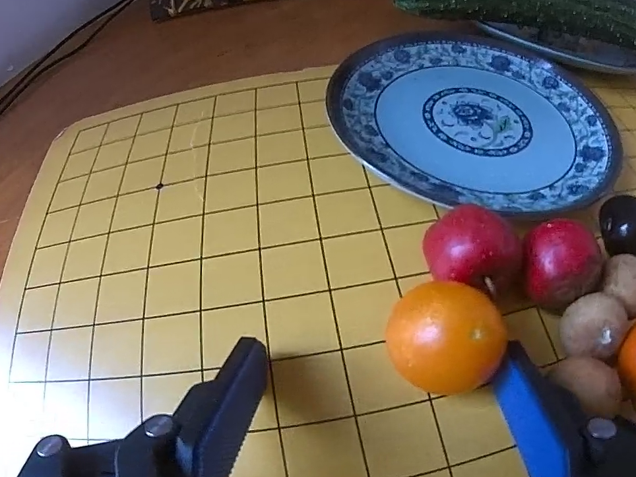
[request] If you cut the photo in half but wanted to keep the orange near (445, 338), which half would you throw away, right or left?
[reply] left
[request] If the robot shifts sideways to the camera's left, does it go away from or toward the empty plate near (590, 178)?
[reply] away from
